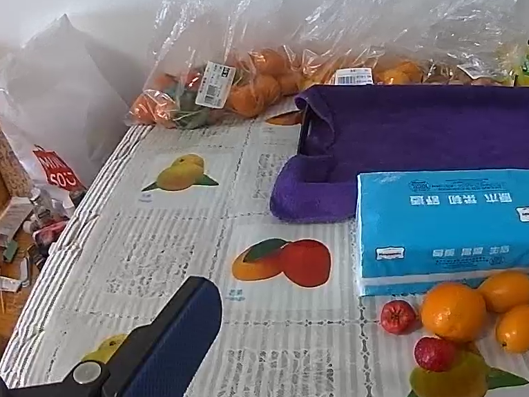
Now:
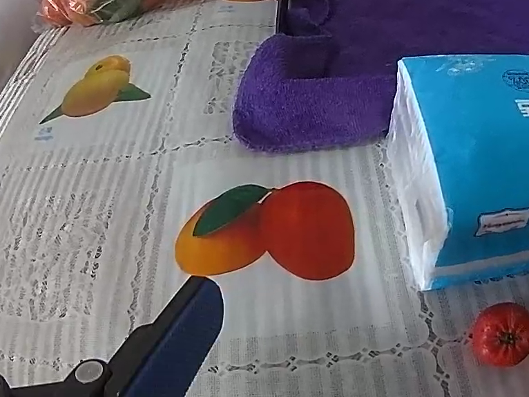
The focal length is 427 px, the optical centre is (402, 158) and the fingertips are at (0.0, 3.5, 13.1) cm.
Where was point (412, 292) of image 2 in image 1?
[356, 296]
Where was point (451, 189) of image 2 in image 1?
[365, 236]
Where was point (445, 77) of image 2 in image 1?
[377, 184]
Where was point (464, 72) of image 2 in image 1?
[387, 182]
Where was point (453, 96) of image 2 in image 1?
[377, 194]
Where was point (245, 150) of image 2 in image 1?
[276, 220]
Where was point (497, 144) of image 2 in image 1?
[390, 217]
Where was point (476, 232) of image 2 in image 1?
[376, 258]
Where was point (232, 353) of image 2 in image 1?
[257, 316]
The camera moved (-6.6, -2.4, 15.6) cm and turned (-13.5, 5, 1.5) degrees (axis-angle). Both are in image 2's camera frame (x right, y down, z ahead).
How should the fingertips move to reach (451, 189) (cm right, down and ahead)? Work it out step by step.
Same point in image 1: (365, 236)
Lens distortion: small
Without the rotation = (365, 236) rotated by (13.5, -5, -1.5) degrees = (329, 136)
Disparity in x = 329 − 451 = -122 px
Pixels from centre = 329 − 402 = -73 px
Depth = (focal length × move right − pixels from centre × move ahead) / disparity = (427 × (-6.6) − (-73) × 15.6) / (-122) = (-2818.2 − (-1138.8)) / (-122) = -1679.4 / (-122) = 13.8 cm
Right of the camera = (x − centre x) × depth / focal length = (451 − 402) × 13.8 / 427 = 1.6 cm
Down from the camera = (y − centre y) × depth / focal length = (189 − 158) × 13.8 / 427 = 1.0 cm
Offset = (right, down, depth) − fingertips = (1.6, 1.0, 13.8) − (0.0, 3.5, 13.1) = (1.6, -2.5, 0.7) cm
Would closing now pinch that exact spot? no
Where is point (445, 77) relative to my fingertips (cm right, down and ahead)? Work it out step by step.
Same point in image 1: (377, 184)
Lens distortion: small
Without the rotation = (377, 184) rotated by (13.5, -5, -1.5) degrees = (338, 83)
Disparity in x = 338 − 445 = -107 px
Pixels from centre = 338 − 402 = -64 px
Depth = (focal length × move right − pixels from centre × move ahead) / disparity = (427 × (-6.6) − (-64) × 15.6) / (-107) = (-2818.2 − (-998.4)) / (-107) = -1819.8 / (-107) = 17.0 cm
Right of the camera = (x − centre x) × depth / focal length = (445 − 402) × 17.0 / 427 = 1.7 cm
Down from the camera = (y − centre y) × depth / focal length = (77 − 158) × 17.0 / 427 = -3.2 cm
Offset = (right, down, depth) − fingertips = (1.7, -3.2, 17.0) − (0.0, 3.5, 13.1) = (1.7, -6.7, 3.9) cm
Would closing now pinch that exact spot? no
